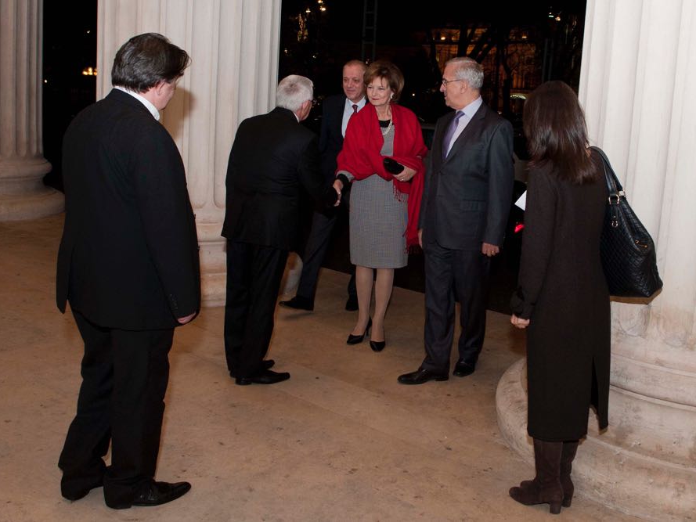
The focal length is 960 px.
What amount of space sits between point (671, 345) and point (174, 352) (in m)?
3.22

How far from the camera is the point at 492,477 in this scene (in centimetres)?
452

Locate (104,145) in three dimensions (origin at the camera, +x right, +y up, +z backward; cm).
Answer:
(-91, 43, -356)

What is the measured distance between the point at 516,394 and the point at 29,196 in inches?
298

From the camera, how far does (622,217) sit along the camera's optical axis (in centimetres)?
383

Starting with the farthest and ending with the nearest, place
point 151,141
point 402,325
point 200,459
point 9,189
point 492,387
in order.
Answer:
point 9,189 > point 402,325 > point 492,387 > point 200,459 > point 151,141

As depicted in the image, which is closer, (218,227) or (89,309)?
(89,309)

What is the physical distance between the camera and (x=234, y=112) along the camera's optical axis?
24.4 ft

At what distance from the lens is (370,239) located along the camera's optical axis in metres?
6.21

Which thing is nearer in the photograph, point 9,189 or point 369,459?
point 369,459

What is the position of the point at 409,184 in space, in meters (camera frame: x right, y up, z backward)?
(0.41, 0.50, -6.27)

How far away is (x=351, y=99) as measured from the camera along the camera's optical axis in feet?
23.0

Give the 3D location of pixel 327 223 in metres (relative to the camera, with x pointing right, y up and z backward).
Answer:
(-0.16, 0.29, -7.32)

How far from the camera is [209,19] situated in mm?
7186

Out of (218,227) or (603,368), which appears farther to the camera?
(218,227)

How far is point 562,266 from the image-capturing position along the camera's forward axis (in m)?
3.84

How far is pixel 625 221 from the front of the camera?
12.6ft

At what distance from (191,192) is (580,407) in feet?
14.2

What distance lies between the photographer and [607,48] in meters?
4.25

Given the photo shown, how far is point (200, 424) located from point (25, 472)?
38.0 inches

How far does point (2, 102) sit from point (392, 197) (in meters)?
6.56

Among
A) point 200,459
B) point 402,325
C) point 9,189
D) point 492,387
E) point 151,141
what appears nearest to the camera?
point 151,141

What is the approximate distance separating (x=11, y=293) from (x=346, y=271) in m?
3.44
